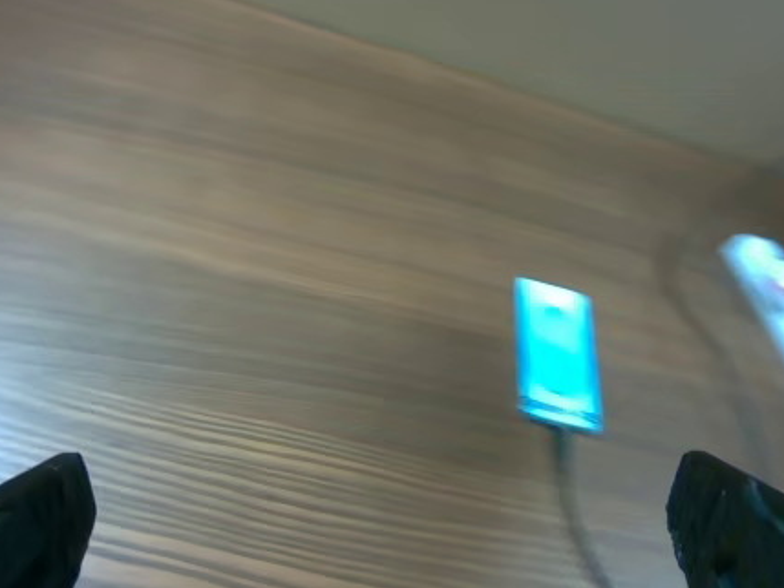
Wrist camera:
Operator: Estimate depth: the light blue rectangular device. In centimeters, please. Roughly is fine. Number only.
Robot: 53
